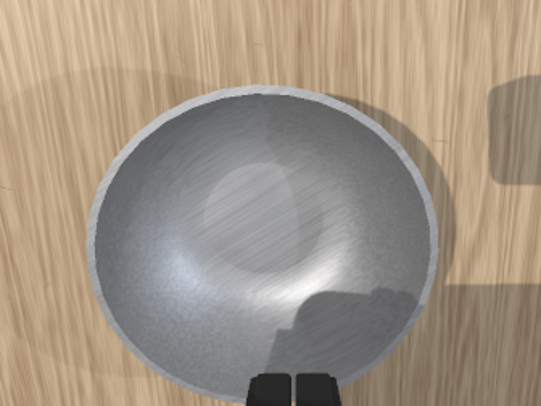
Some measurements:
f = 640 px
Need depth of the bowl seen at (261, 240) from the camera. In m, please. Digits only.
0.283
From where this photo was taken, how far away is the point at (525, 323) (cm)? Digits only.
30.5
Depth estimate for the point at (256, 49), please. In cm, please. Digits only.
25.8
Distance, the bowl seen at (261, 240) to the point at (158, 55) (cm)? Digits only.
8.9
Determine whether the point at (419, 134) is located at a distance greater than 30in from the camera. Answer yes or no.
No
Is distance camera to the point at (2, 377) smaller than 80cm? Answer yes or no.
Yes
